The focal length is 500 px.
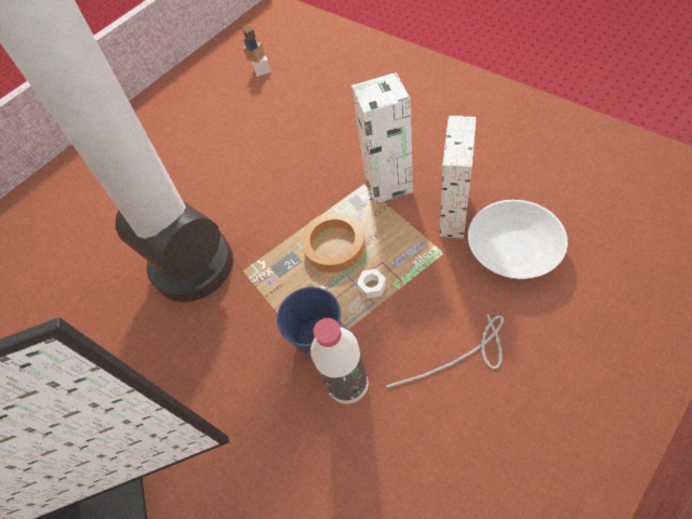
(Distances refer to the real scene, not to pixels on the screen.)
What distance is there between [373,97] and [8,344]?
1.834 ft

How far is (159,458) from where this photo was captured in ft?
1.797

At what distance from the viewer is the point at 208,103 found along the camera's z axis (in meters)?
1.088

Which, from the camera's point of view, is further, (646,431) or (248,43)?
(248,43)

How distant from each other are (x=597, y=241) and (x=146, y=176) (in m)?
0.669

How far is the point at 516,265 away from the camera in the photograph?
0.778m

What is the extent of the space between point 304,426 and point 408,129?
458 mm

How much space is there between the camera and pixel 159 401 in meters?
0.440

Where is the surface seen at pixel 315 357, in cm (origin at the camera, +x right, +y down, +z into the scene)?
(-3.7, 11.6, 59.7)

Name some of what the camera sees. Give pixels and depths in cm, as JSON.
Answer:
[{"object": "box", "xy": [385, 135], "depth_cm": 75.5}, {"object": "bowl", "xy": [517, 239], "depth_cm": 80.2}, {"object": "cup", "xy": [306, 315], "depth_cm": 76.1}]

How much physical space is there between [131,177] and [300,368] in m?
0.349

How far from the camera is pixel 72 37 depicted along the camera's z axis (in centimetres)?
49.2

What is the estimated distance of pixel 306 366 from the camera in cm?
74.0

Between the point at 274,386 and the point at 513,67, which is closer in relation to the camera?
the point at 274,386

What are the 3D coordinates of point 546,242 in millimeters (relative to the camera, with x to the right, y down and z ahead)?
(313, -26, 784)

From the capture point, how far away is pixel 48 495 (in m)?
0.521

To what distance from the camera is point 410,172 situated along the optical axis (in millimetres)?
838

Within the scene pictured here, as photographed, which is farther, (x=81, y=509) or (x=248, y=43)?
(x=248, y=43)
